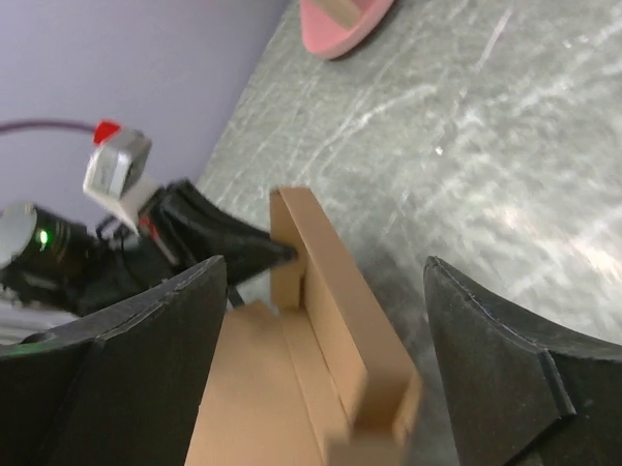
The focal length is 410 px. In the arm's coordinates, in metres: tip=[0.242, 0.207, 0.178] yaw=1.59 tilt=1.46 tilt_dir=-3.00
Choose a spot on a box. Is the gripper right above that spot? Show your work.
Box: at (314, 383)
Spot straight below the gripper: (529, 342)
Gap right in the picture ~ -0.157 m
Gap up in the picture ~ -0.012 m
Picture right, in the arm's axes = (cos(yaw), sin(yaw)) = (cos(1.59), sin(1.59)) = (-0.019, 1.000)
Picture up, in the arm's axes = (-sin(yaw), cos(yaw)) = (-1.000, -0.019)
Move = gap right * picture right + gap up * picture up = -0.157 * (-0.019, 1.000) + (-0.012) * (-1.000, -0.019) = (0.015, -0.157) m
Goal = tip + move = (0.242, 0.207) + (0.015, -0.157) = (0.257, 0.050) m
Distance to move = sqrt(0.015**2 + (-0.157)**2) = 0.158 m
Lined up (within 0.02 m)? 0.158 >= 0.02, so no
